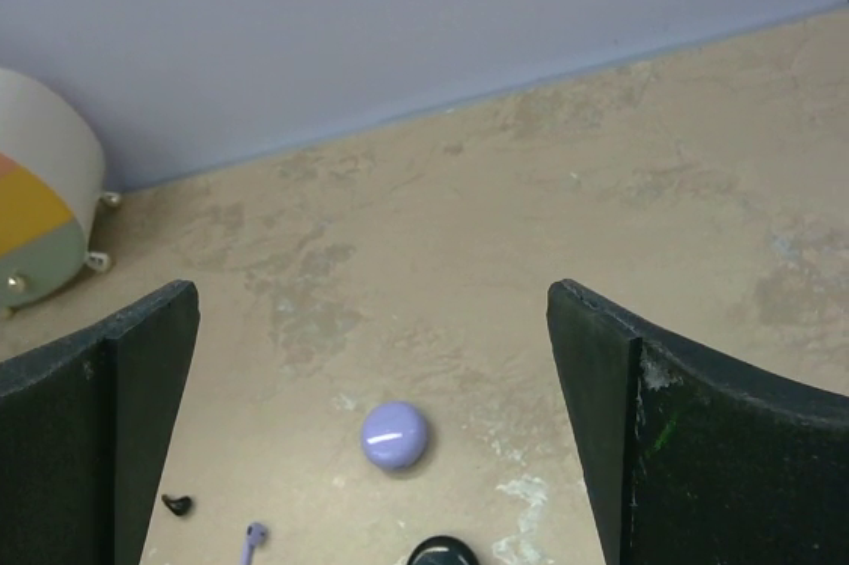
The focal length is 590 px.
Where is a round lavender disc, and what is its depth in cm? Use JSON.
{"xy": [394, 427], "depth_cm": 42.5}
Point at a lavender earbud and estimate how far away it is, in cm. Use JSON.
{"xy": [257, 532], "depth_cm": 42.8}
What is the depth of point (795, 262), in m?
0.41
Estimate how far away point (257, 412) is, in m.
0.51
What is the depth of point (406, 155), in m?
0.65
